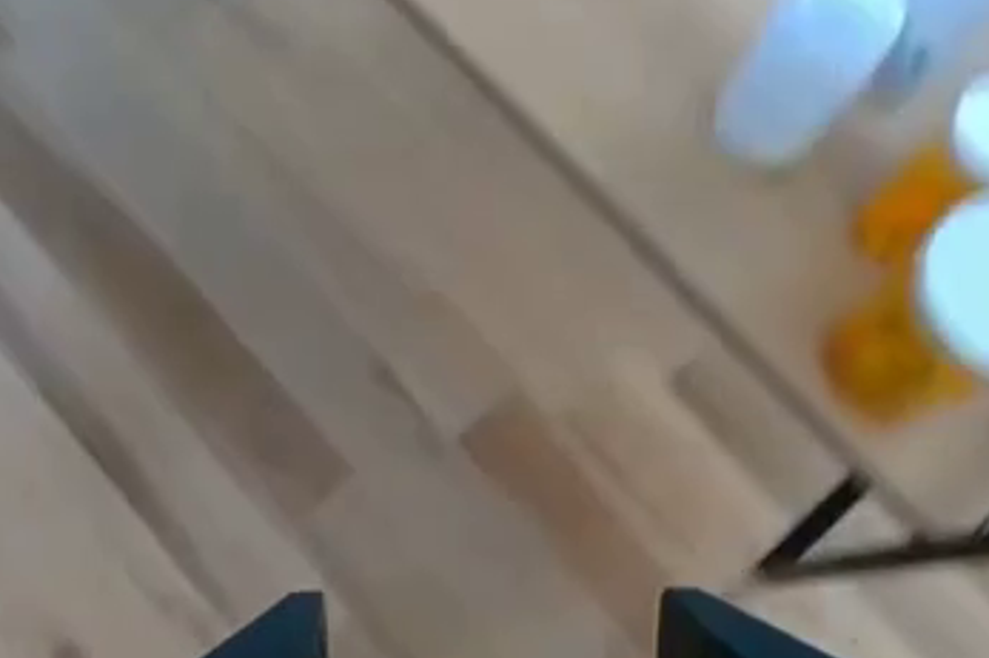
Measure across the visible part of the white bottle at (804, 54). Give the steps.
Real span ~ 3.2 cm
Edge pixels: (764, 30), (864, 90)
Span in the image = sqrt((864 - 764)**2 + (90 - 30)**2) = 117 px
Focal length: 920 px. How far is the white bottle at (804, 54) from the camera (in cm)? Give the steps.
Distance = focal length * real span / span in the image = 920 * 3.2 / 117 = 25.2 cm
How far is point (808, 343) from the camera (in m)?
0.284
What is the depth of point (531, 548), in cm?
42.1
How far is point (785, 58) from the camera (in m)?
0.247
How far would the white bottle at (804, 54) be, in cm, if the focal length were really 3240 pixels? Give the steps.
Distance = focal length * real span / span in the image = 3240 * 3.2 / 117 = 88.6 cm
